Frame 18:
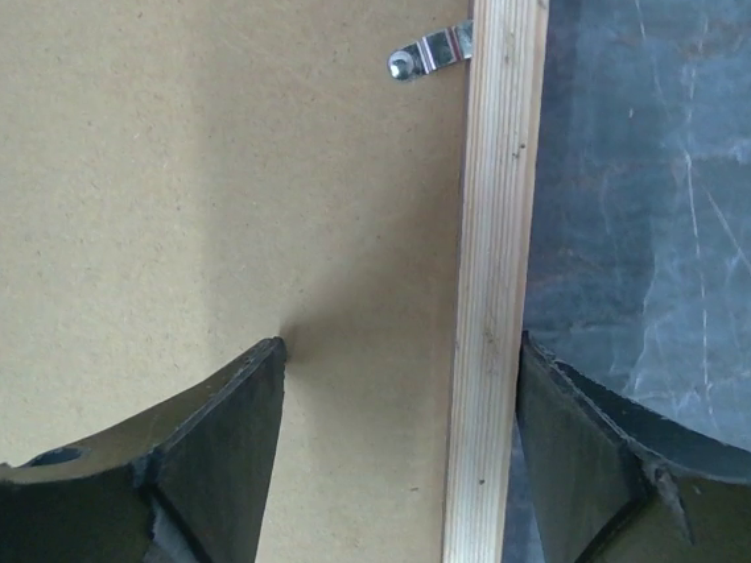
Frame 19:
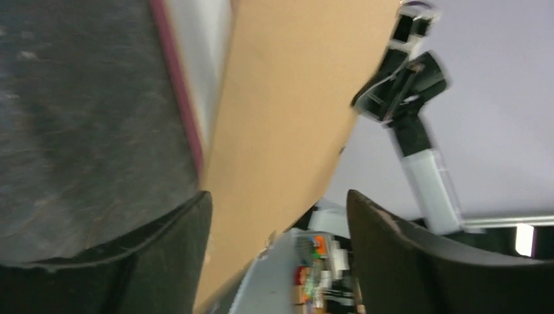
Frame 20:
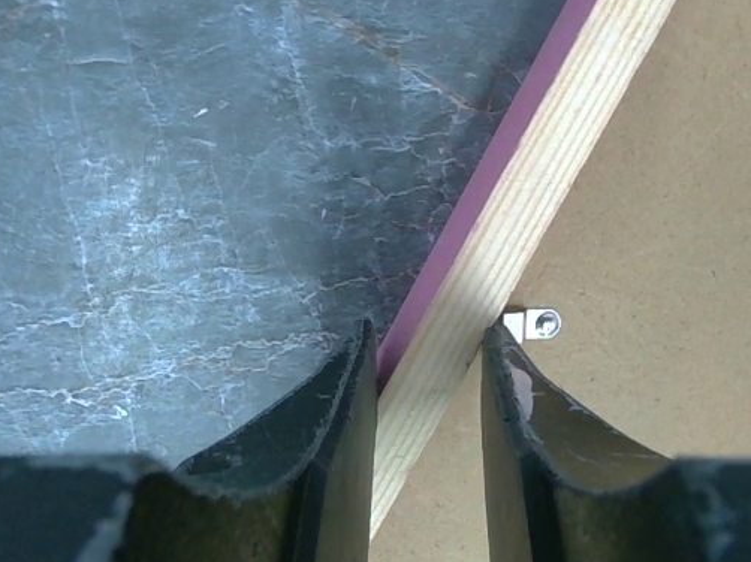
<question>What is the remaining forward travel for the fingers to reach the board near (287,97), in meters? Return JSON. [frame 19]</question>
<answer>{"value_m": 0.10}</answer>
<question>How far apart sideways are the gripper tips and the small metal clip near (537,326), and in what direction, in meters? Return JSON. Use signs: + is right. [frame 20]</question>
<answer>{"right_m": 0.03}</answer>
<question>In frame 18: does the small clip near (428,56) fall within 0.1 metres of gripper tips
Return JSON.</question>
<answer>{"value": true}</answer>
